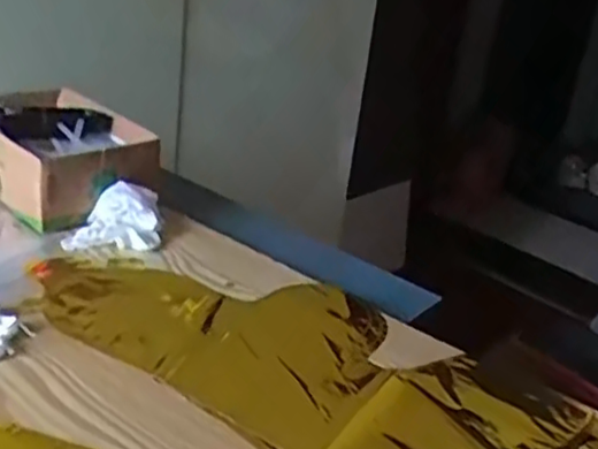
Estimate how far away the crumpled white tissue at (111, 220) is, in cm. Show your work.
Edges: (60, 242), (161, 242)
Physical size ≈ 9.1 cm
Apparent size = 161 - 60 = 101 px
Focal length ≈ 760 px
Depth = focal length × physical size / apparent size = 760 × 9.1 / 101 = 68.5 cm
